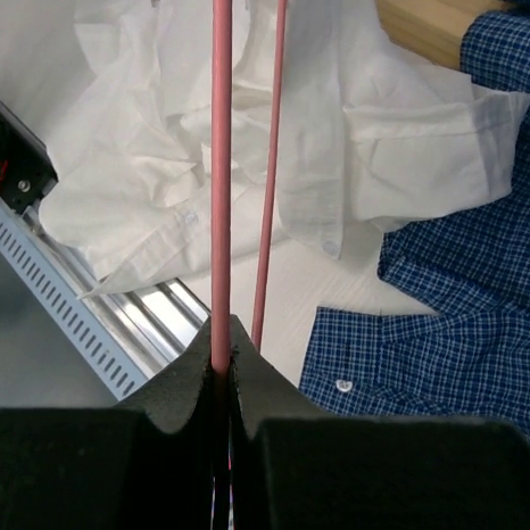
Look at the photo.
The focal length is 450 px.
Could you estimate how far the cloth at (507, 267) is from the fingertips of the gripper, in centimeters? Around 26.2 cm.
